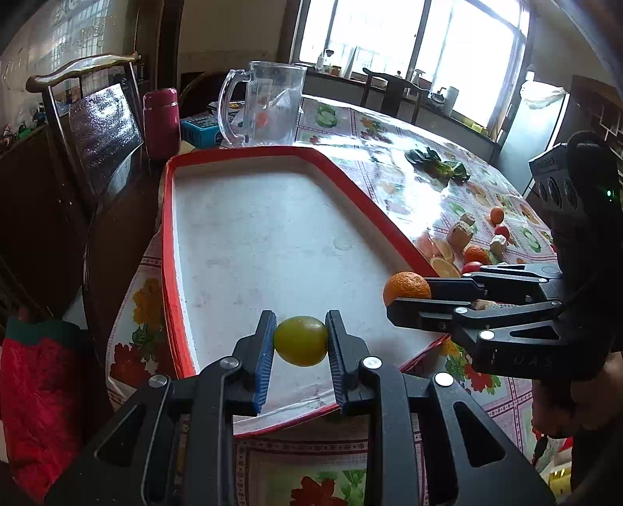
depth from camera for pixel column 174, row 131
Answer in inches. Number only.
13.7
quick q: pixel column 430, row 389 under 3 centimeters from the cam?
Nope.
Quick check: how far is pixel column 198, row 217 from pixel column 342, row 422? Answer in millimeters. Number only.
220
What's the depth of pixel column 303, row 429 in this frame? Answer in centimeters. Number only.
11.8
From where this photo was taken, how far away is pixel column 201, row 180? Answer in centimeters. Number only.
26.8
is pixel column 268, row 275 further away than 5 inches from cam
Yep.
